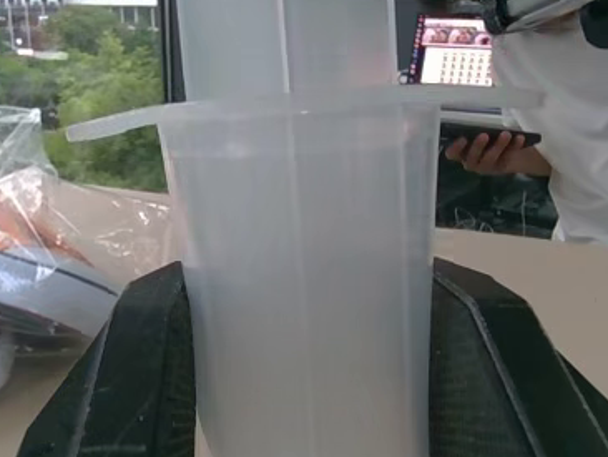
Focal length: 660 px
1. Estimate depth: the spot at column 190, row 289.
3.5 inches
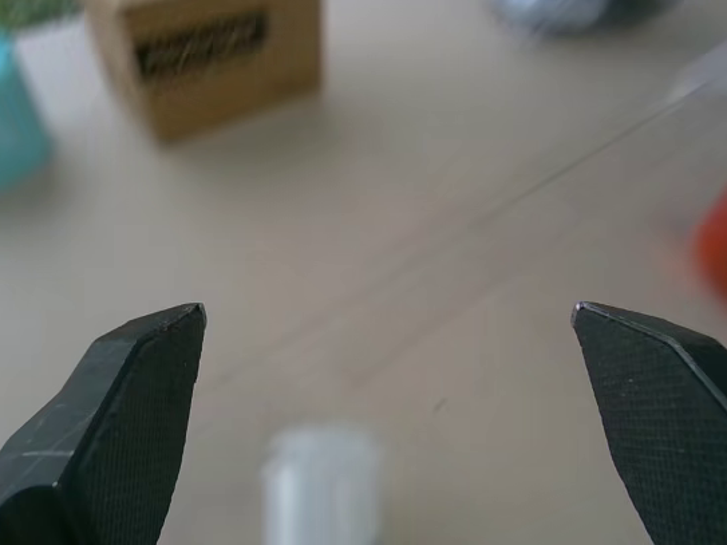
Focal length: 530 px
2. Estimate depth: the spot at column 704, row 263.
10.7 inches
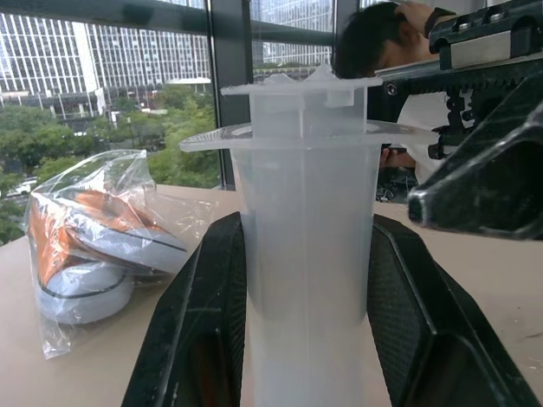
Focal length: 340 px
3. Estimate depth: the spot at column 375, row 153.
3.1 inches
